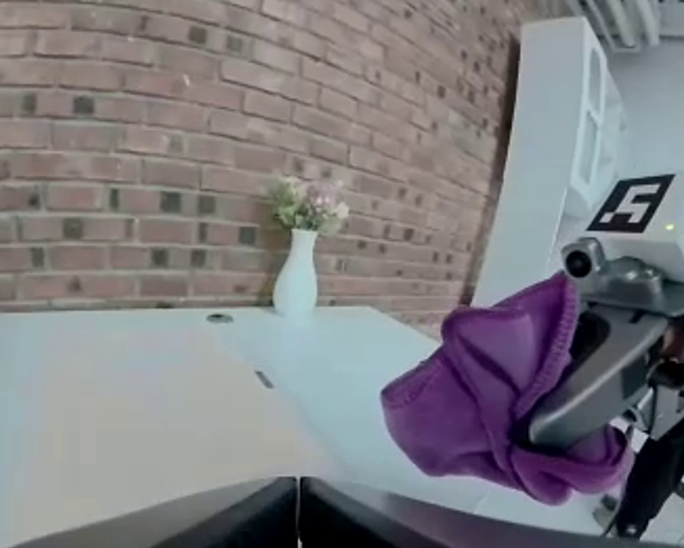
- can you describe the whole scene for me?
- a robot gripper on the right is holding a crumpled purple cloth over a pale table. a white vase of flowers stands near the back of the table, in front of a brick wall. there's a tall white cabinet on the right, and the dark tips of another gripper show at the bottom edge.
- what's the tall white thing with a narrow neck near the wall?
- a vase
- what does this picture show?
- a robot gripper holding a purple cloth by a white table with a flower vase on it, against a brick wall.
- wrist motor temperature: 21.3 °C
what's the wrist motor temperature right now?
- 21.3 °C
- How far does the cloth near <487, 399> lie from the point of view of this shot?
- 0.131 meters
